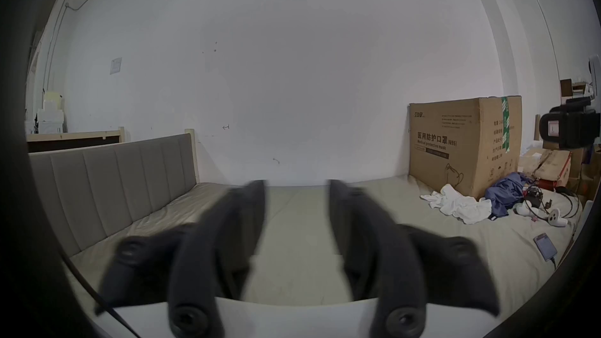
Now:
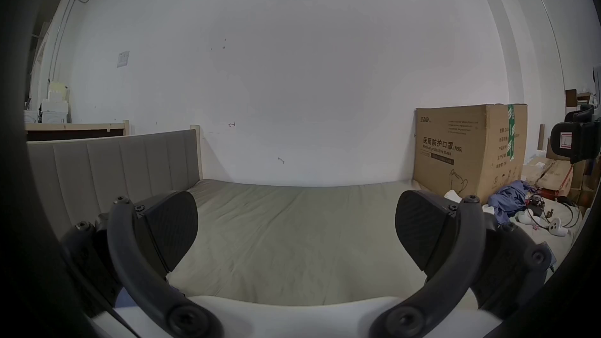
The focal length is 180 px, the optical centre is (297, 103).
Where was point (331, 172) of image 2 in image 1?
[327, 171]
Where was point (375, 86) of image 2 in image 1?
[367, 84]
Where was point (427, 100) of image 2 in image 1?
[420, 95]
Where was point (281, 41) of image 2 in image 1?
[272, 42]
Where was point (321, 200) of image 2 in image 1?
[317, 199]
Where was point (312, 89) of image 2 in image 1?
[304, 89]
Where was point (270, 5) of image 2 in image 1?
[260, 6]
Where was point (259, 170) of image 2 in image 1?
[255, 171]
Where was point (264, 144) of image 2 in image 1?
[259, 145]
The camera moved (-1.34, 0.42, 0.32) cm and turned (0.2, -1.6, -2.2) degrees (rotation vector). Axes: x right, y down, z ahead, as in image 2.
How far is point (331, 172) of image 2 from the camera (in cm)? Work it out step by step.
Match in image 1: (327, 171)
Lens distortion: small
With the camera's turn undone = (327, 171) rotated by (-0.2, 1.6, 2.2) degrees = (330, 173)
Shift in x = 330 − 331 = -1 px, too small to triangulate
Depth by eye ≈ 109.3 cm
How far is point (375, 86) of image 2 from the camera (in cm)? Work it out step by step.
Match in image 1: (367, 84)
Lens distortion: small
With the camera's turn undone = (367, 84) rotated by (-0.2, 1.6, 2.2) degrees = (374, 87)
Shift in x = 374 − 375 = -1 px, too small to triangulate
Depth by eye ≈ 110.8 cm
